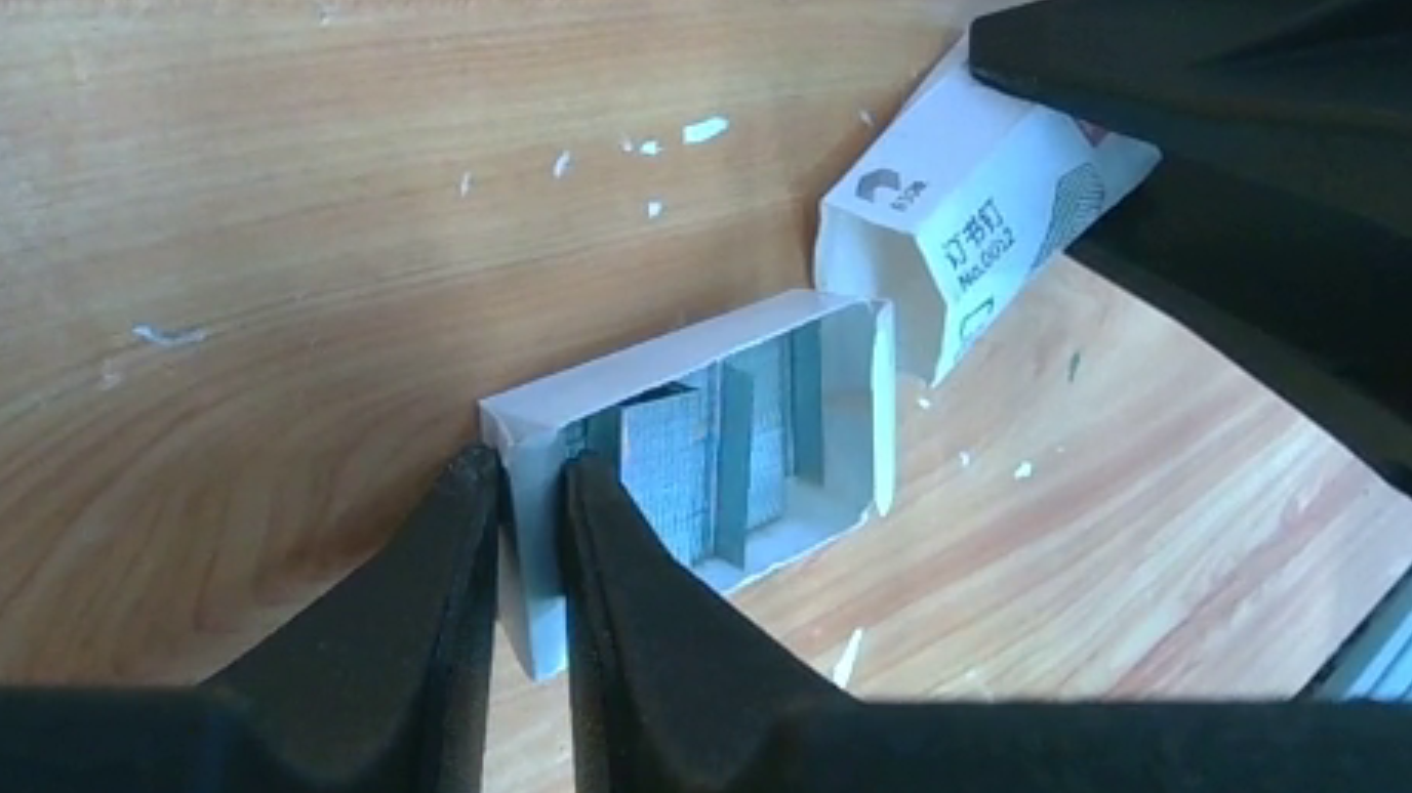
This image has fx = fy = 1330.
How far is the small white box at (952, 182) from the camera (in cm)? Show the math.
True size ~ 3.0 cm
Edges: (893, 123), (1038, 269)
Size in the image = sqrt((1038 - 893)**2 + (269 - 123)**2) = 206 px
Distance = focal length * true size / size in the image = 1330 * 3.0 / 206 = 19.4 cm
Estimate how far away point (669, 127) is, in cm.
16.7
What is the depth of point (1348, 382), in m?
0.174
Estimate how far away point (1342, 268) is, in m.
0.185
